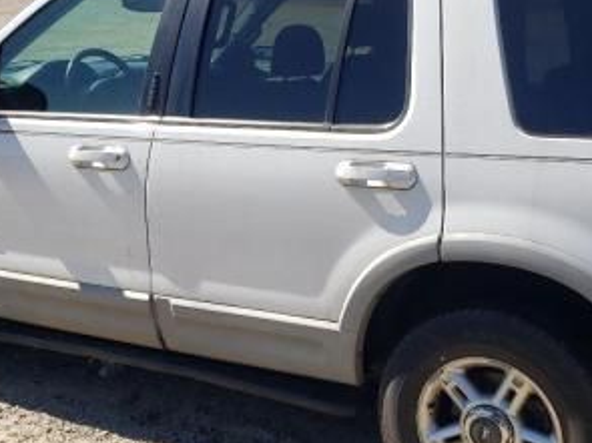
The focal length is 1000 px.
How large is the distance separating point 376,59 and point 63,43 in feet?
5.02

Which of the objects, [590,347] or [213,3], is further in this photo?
[213,3]

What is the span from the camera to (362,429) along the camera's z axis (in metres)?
4.25

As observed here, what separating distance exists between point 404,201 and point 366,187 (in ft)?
0.46

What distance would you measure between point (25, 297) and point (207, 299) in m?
0.94

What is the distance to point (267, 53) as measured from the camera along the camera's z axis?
144 inches

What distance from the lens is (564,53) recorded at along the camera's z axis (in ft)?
9.89

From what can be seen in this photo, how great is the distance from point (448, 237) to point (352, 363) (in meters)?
0.64

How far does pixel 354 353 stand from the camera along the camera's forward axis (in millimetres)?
3450

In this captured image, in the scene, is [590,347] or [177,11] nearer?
[590,347]

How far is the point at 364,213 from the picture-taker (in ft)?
10.8

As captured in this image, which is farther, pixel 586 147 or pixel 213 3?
pixel 213 3

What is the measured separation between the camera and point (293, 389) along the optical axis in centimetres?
378

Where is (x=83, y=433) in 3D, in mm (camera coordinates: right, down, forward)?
(-877, 883, 4216)

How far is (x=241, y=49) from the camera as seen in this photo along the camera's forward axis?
12.2 feet

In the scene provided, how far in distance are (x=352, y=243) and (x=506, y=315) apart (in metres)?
0.57

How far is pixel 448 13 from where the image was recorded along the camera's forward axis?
10.5 ft

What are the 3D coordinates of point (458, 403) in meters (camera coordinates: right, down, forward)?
(0.54, 0.61, 3.28)

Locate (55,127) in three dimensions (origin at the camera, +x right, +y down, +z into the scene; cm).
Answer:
(-94, -37, 401)

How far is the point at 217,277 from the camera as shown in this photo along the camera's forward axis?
12.1 feet

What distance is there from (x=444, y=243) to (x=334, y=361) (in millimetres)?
659
